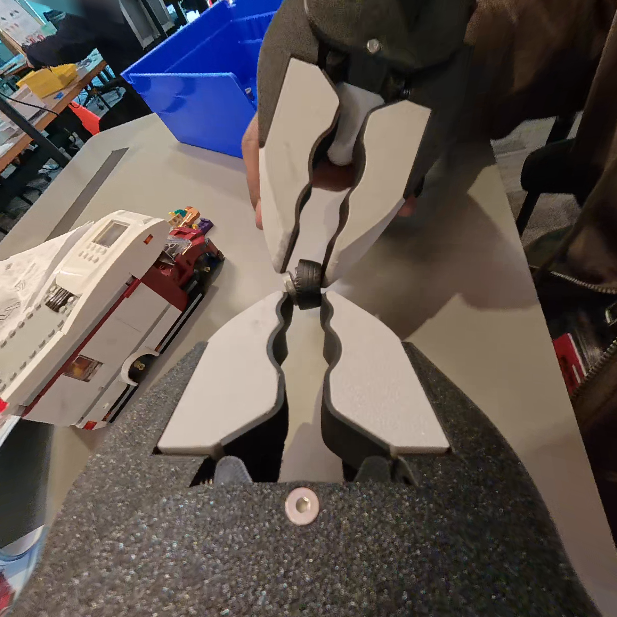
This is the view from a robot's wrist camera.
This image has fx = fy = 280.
distance camera the spot at pixel (275,409)
I need it in cm. Answer in JSON.
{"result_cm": 7.1}

In three-dimensional space, how far apart are the spot at pixel (503,73) and the spot at pixel (275,409) (cm)? Answer in JSON.
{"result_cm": 27.4}

What's the camera's distance to the spot at pixel (80,260) (cm)? Answer in JSON.
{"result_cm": 21.0}

